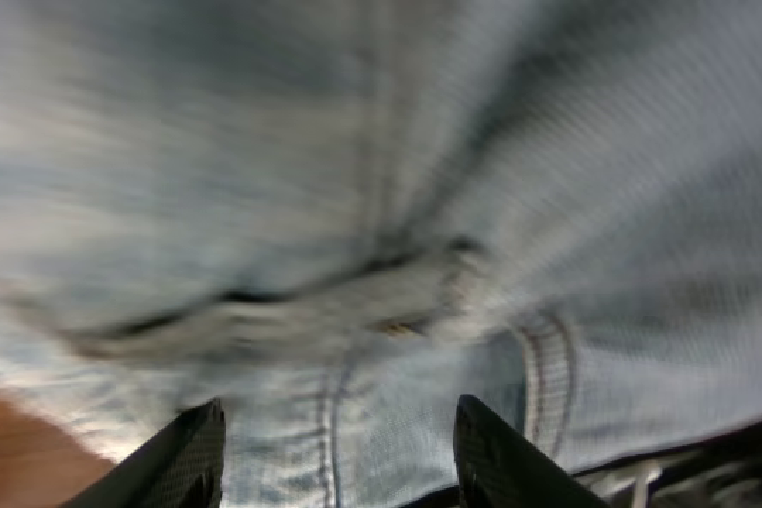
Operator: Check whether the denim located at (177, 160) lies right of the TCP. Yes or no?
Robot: No.
